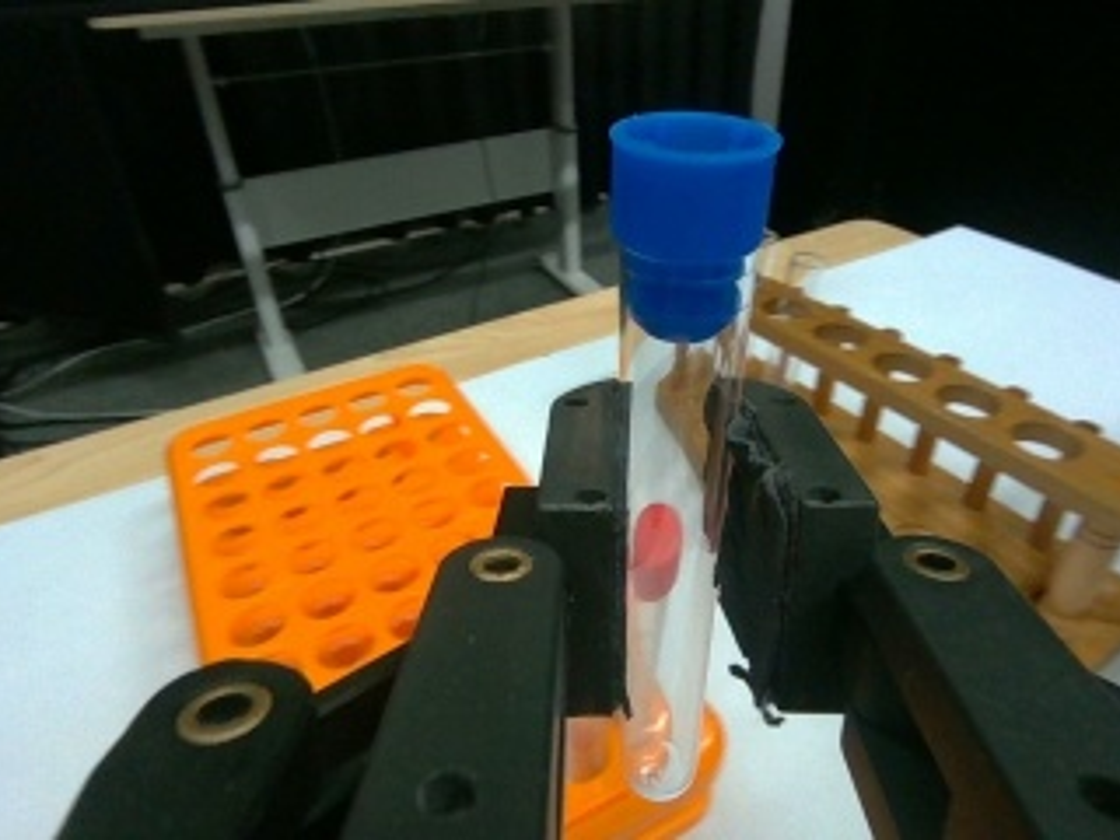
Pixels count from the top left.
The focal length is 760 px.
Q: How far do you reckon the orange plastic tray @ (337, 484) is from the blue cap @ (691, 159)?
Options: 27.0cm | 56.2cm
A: 27.0cm
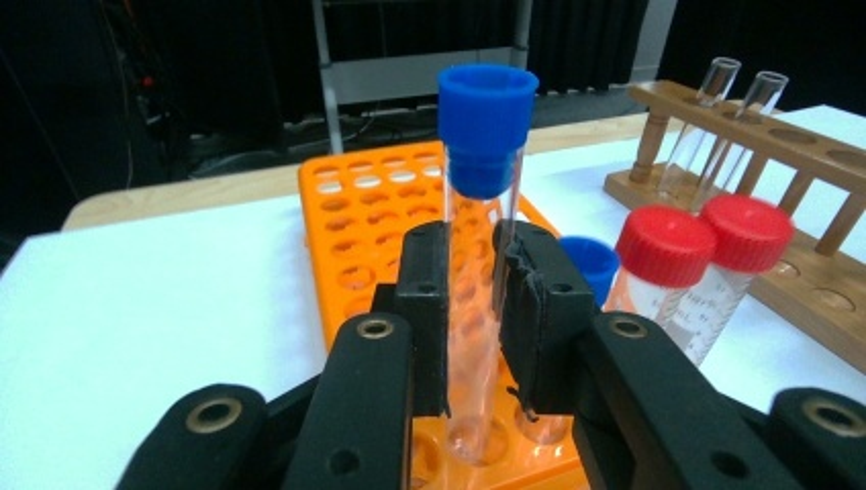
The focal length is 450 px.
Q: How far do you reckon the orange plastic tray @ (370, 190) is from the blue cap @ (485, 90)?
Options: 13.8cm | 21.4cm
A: 21.4cm
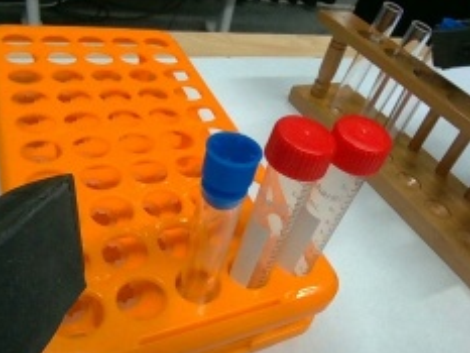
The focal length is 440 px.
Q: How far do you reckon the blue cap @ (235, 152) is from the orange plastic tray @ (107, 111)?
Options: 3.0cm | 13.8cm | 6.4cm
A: 13.8cm
